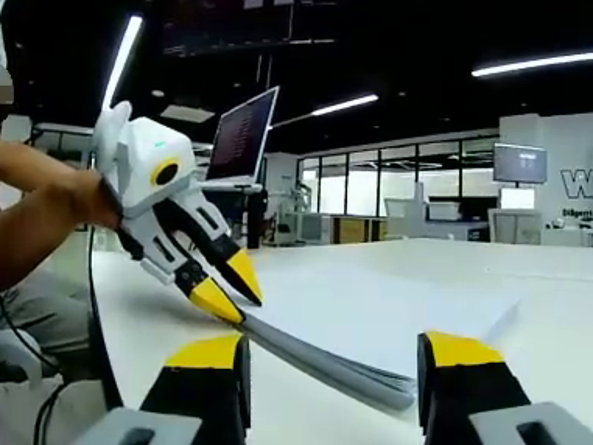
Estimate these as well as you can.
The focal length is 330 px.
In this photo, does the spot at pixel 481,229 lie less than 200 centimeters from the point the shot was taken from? no
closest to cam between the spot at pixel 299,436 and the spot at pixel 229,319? the spot at pixel 299,436
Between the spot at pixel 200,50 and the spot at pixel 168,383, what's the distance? ~94.2 centimeters
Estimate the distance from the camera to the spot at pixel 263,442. ~12.3 centimeters
